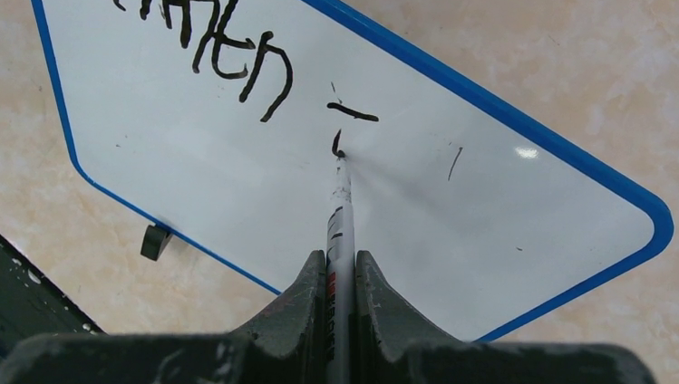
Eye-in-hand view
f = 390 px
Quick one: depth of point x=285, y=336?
roughly 6.9 cm

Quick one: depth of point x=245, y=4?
roughly 16.1 cm

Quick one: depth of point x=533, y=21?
roughly 31.8 cm

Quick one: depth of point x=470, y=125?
roughly 15.6 cm

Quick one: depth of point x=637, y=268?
roughly 31.9 cm

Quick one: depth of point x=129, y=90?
roughly 21.8 cm

